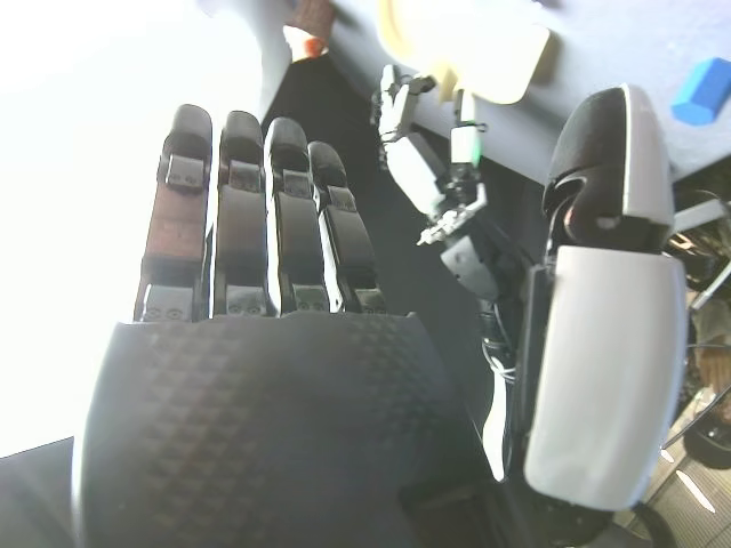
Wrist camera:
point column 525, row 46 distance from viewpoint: 35.3 cm.
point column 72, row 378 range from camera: 55.4 cm.
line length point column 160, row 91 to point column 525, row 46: 46.5 cm.
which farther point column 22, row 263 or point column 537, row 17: Point column 22, row 263.
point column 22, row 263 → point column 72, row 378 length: 20.5 cm.
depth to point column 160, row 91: 48.5 cm.
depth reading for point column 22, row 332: 47.5 cm.
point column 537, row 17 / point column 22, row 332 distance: 71.6 cm.
